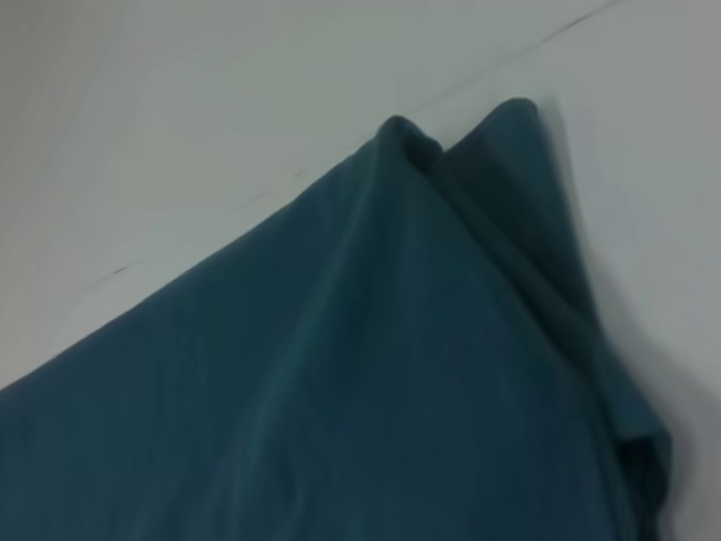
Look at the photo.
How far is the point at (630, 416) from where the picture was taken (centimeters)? approximately 30 centimeters
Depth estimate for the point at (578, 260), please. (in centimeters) approximately 35 centimeters
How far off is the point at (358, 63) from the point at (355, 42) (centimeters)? approximately 2 centimeters
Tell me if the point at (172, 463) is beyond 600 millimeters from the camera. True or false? false
